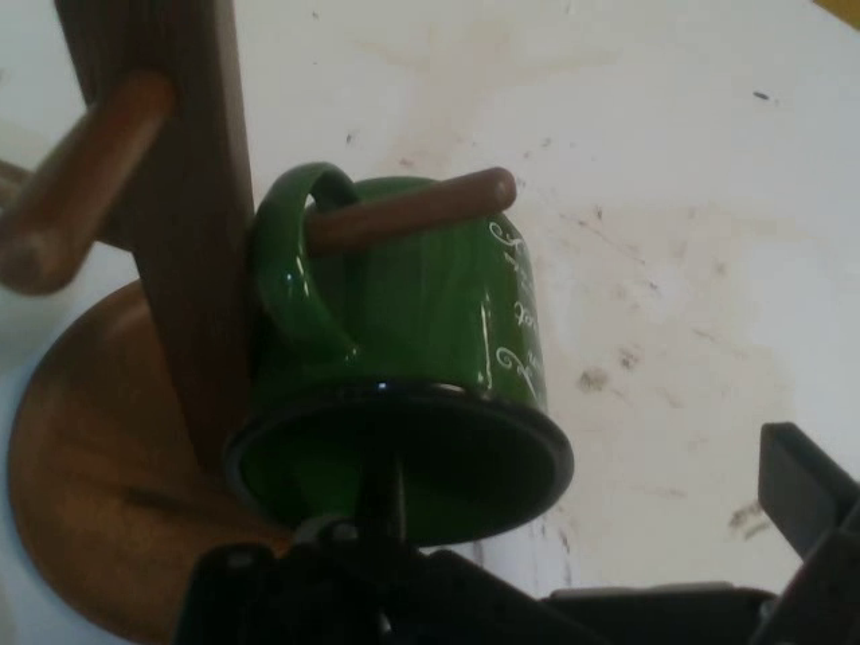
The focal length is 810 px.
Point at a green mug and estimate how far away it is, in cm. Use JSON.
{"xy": [398, 346], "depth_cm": 18.8}
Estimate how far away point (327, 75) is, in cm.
40.1
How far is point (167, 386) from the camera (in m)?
0.302
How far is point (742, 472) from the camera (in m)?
0.329
